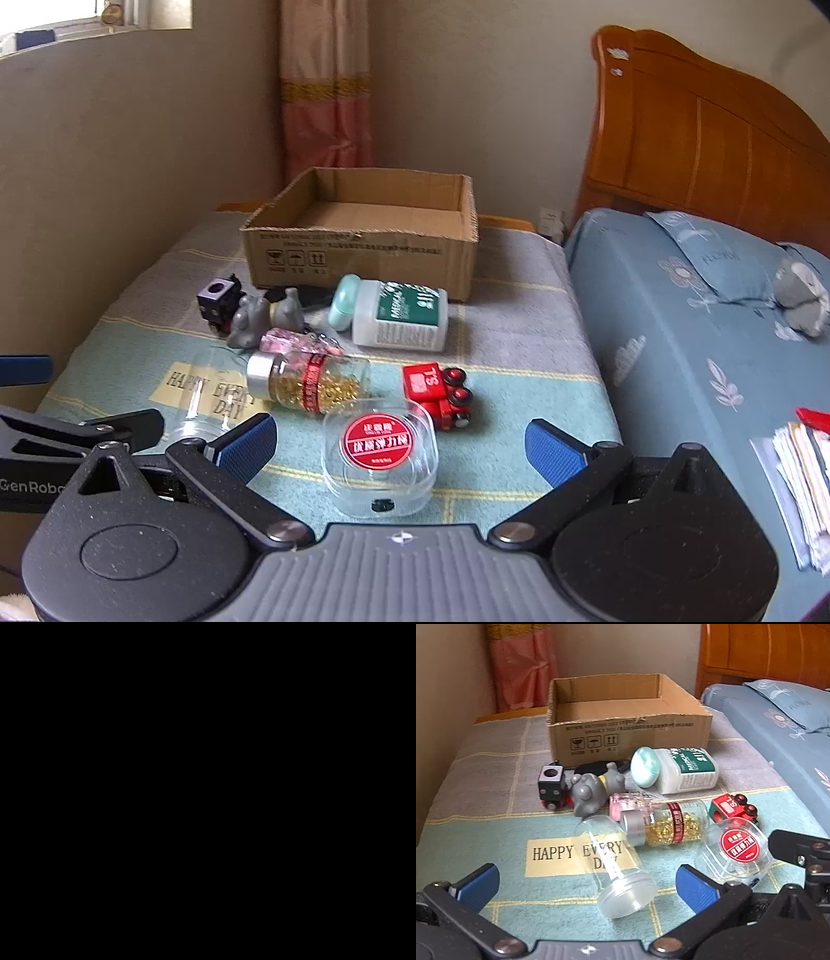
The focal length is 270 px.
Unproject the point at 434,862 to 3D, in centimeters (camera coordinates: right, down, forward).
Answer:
(-22.0, 8.4, 25.5)

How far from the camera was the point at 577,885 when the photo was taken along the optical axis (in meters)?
0.258

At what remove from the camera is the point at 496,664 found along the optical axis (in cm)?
82.4

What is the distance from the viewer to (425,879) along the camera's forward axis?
0.777 ft

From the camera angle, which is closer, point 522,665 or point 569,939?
point 569,939

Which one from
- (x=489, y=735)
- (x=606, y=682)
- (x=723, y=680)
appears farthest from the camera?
(x=723, y=680)

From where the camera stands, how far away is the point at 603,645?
1148mm

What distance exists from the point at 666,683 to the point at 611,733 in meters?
0.264

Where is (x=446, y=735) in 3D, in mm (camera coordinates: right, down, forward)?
(-397, -136, 517)

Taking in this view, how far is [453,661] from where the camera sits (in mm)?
534

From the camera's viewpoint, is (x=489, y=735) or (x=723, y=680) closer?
(x=489, y=735)

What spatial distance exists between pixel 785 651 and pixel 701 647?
504mm

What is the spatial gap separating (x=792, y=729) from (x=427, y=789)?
1120 mm

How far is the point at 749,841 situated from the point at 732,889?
19.1 cm

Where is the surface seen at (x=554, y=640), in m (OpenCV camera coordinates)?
(-0.295, -0.704, 1.082)

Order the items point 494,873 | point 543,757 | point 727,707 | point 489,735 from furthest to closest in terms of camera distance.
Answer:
point 727,707
point 489,735
point 543,757
point 494,873

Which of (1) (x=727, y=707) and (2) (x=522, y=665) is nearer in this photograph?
(2) (x=522, y=665)

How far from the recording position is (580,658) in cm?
116.4

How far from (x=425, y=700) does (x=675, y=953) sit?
0.579 m

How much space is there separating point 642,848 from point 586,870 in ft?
0.220

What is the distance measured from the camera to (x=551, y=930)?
0.217 metres

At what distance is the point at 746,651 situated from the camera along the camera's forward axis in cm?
108.0

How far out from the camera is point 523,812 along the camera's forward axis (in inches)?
13.16
